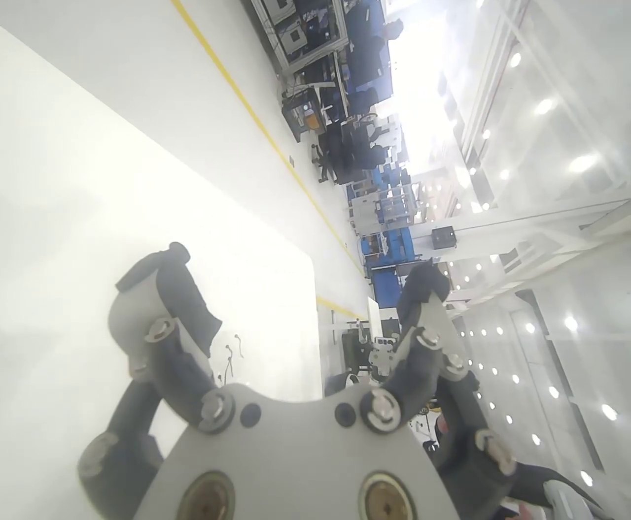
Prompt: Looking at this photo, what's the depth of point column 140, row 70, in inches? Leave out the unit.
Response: 42.7

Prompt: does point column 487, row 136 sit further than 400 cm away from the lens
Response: yes

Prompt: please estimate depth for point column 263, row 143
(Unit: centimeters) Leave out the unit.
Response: 216.6

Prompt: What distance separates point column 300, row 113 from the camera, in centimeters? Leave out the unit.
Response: 279.8

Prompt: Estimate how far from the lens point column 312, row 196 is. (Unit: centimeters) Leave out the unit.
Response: 331.6

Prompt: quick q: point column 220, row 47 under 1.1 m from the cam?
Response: no

